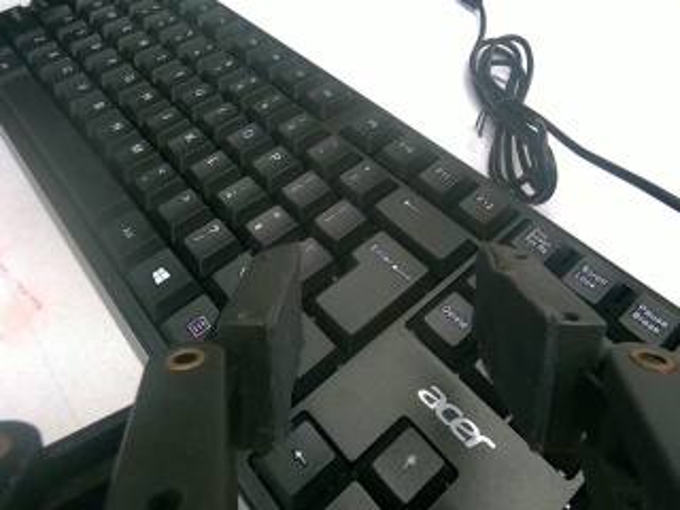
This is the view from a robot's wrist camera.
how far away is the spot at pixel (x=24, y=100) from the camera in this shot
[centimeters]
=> 20.9 cm from the camera.
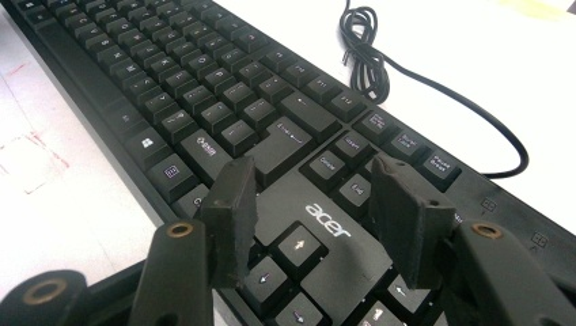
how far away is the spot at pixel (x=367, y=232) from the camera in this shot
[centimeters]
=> 12.8 cm from the camera.
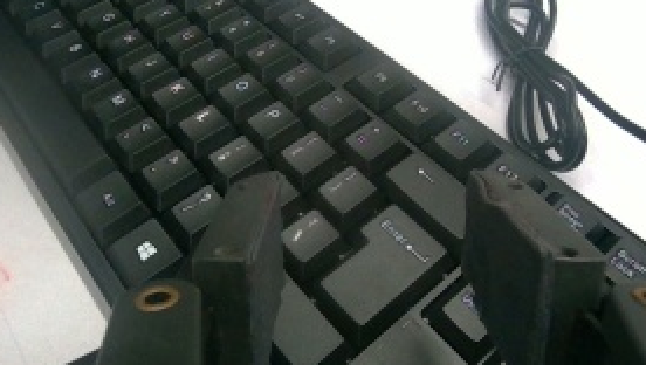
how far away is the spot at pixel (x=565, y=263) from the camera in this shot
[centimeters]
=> 7.0 cm from the camera.
